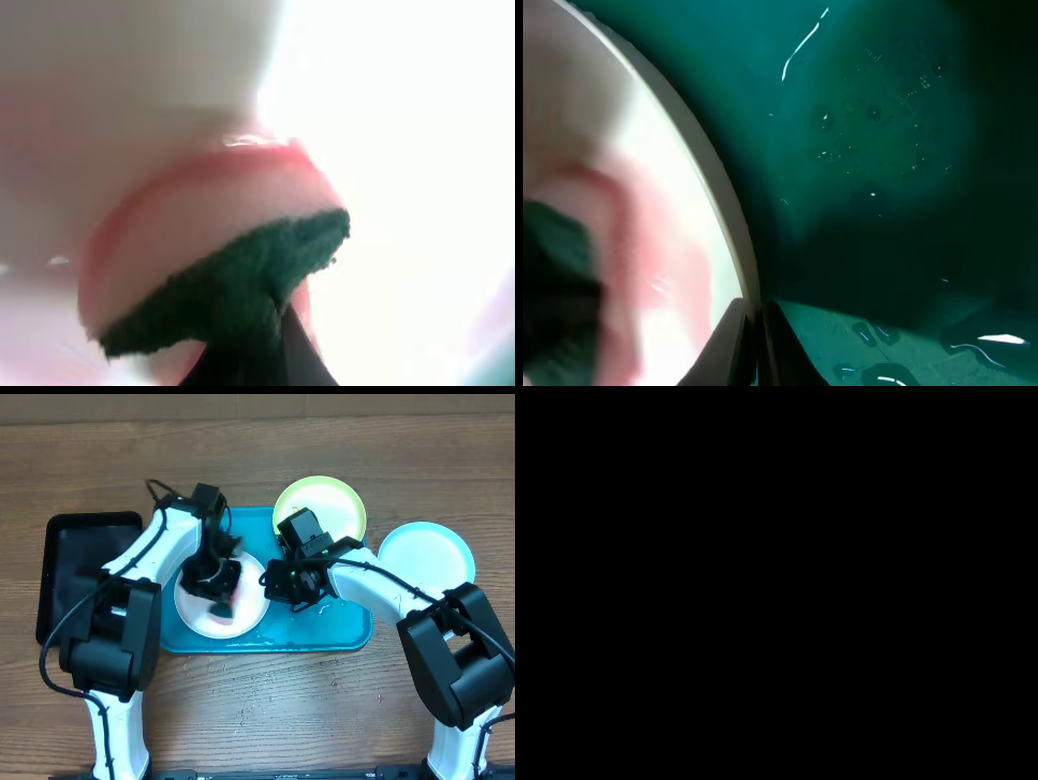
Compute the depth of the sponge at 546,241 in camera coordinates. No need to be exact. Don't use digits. Twelve centimetres
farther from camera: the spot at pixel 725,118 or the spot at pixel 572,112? The spot at pixel 572,112
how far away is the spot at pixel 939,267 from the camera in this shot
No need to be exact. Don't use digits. Nine centimetres
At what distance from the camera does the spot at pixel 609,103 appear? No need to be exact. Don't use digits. Eleven centimetres
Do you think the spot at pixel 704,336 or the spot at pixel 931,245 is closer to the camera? The spot at pixel 931,245
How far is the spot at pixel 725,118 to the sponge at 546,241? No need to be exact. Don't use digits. Eight centimetres
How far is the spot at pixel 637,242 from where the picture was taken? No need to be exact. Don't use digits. Twelve centimetres
